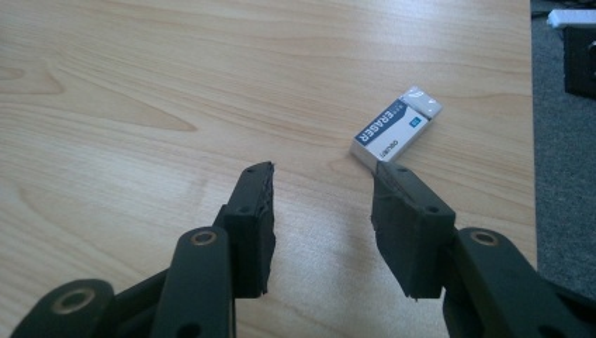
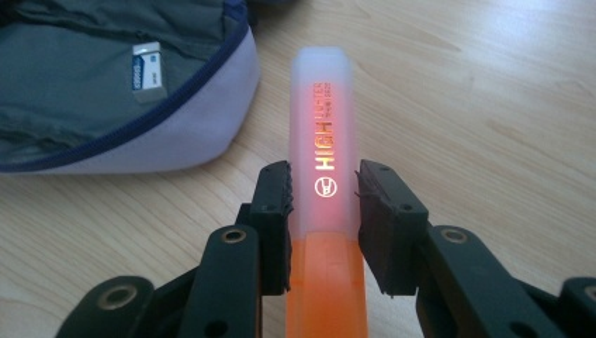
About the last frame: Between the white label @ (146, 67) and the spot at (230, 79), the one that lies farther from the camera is the white label @ (146, 67).
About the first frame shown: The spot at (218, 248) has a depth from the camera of 6 centimetres.
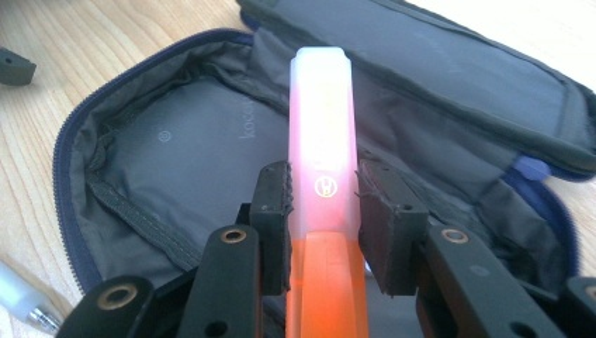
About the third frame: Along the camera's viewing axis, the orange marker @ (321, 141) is 10 centimetres out.
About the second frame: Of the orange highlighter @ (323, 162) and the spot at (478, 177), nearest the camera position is the orange highlighter @ (323, 162).
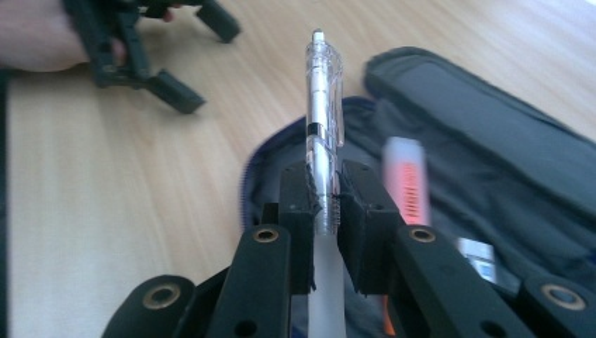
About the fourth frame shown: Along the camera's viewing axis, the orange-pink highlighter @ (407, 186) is 19 centimetres out.
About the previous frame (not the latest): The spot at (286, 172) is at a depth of 10 centimetres.
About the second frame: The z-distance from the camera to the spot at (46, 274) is 15 centimetres.
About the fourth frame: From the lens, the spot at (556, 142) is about 21 centimetres away.
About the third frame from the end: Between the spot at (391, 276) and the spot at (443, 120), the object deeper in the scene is the spot at (443, 120).
